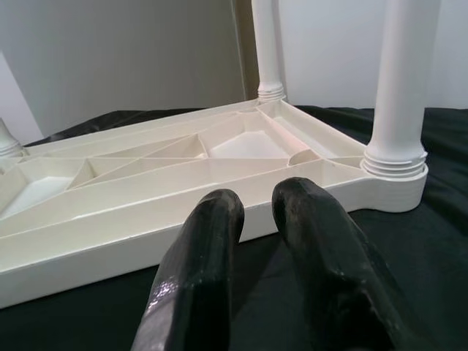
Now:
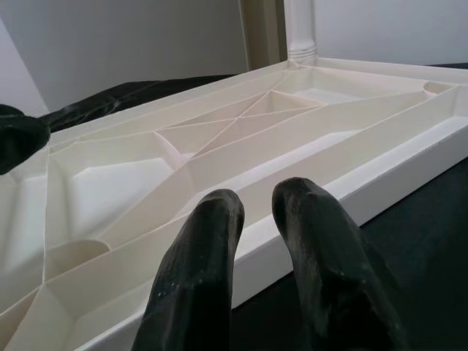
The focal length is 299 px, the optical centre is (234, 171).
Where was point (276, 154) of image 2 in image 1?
hidden
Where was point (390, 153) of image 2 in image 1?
hidden
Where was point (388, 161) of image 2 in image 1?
hidden
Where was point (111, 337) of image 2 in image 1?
out of view
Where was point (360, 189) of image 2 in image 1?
hidden
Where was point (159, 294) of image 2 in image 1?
on the gripper
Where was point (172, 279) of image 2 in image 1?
on the gripper
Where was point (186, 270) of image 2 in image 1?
on the gripper
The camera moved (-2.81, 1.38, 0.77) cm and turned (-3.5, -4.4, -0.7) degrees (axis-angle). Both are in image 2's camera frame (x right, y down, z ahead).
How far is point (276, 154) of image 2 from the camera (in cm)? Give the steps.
Match in image 1: hidden, so can't triangulate
Depth ≈ 23.2 cm
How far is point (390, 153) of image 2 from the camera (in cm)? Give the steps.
Match in image 1: hidden, so can't triangulate
Depth ≈ 19.8 cm
